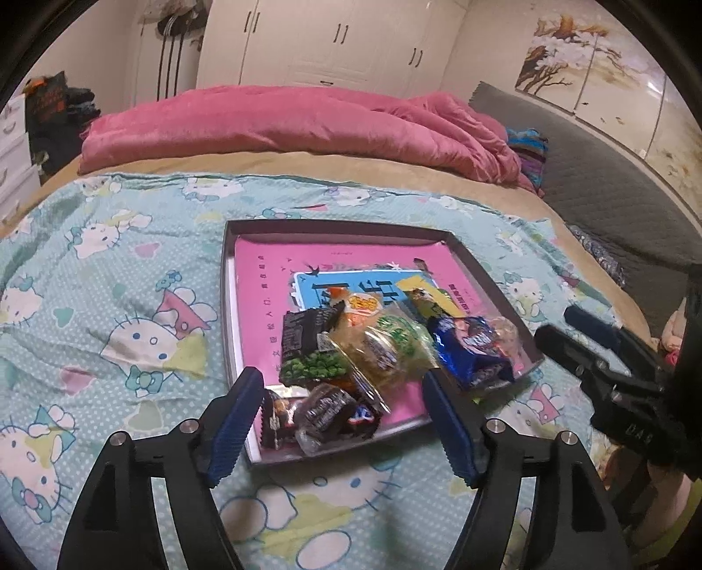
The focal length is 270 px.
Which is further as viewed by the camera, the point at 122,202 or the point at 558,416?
the point at 122,202

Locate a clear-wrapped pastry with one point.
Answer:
(386, 346)

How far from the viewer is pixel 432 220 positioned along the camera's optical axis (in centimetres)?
43.8

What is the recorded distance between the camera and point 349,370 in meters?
0.17

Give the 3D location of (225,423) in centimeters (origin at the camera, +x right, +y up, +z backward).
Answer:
(-4.0, -4.1, -7.7)

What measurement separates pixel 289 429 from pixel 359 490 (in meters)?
0.07

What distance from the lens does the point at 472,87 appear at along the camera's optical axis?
1.74 meters

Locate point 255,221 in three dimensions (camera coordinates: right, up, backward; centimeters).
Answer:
(-9.5, 8.3, -26.4)

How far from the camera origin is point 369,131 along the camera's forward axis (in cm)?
58.6

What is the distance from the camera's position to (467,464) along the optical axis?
6.5 centimetres

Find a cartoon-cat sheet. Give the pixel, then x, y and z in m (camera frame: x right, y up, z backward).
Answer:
(131,333), at (-0.179, -0.028, -0.173)

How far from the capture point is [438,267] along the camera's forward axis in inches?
13.59

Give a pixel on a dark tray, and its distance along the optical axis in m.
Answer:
[333, 228], 0.307 m

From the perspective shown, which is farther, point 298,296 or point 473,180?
point 473,180

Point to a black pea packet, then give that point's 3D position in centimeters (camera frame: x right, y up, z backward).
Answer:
(307, 346), at (-2.7, -3.2, -18.5)

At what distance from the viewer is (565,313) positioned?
175 millimetres

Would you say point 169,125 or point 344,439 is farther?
point 169,125

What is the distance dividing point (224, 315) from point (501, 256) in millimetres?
444

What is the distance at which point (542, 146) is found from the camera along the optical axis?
112.7 centimetres

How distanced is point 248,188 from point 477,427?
40.1cm

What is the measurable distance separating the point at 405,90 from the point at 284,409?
3091 millimetres
